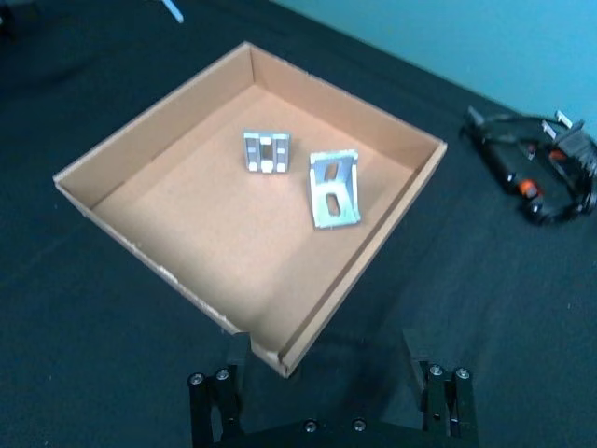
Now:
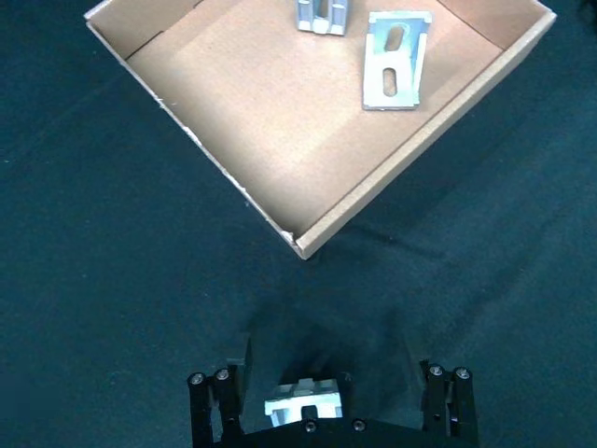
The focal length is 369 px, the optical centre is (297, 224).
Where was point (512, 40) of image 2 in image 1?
[420, 164]
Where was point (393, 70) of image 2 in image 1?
[333, 195]
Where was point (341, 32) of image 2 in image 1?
[285, 169]
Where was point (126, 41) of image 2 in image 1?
[91, 195]
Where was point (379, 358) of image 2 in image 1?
out of view
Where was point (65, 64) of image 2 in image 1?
[26, 220]
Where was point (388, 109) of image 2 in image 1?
[336, 227]
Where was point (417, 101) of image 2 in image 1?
[358, 217]
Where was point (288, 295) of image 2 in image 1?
[277, 418]
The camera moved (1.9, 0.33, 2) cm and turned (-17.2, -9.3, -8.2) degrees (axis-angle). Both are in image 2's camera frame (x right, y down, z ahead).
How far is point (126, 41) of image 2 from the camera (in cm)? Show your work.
Same point in image 1: (91, 195)
Lens distortion: small
Corrected for the turn = (91, 195) rotated by (17.2, 9.3, 8.2) degrees = (165, 58)
Shift in x = 165 - 126 = 39 px
Pixels from centre = 165 - 297 = -132 px
Depth = (focal length * move right - pixels from centre * move ahead) / shift = (369 * 1.9 - (-132) * 2) / 39 = (701.1 - (-264)) / 39 = 965.1 / 39 = 24.7 cm
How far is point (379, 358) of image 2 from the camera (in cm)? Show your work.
Same point in image 1: out of view, so can't triangulate
Estimated depth: about 20.7 cm
